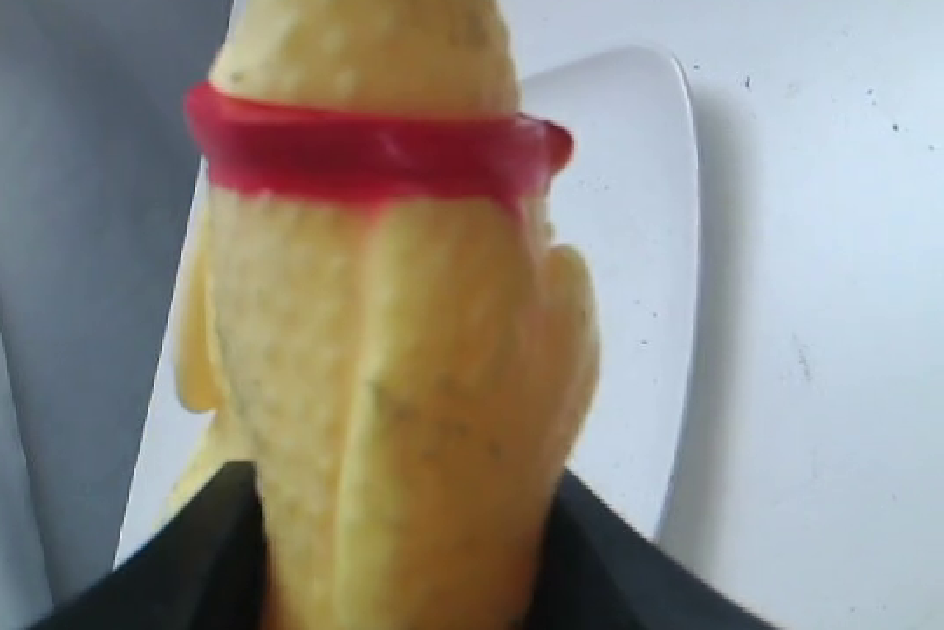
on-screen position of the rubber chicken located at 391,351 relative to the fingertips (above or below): above
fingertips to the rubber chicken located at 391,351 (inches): 0.0 to the left / 1.6 up / 0.9 back
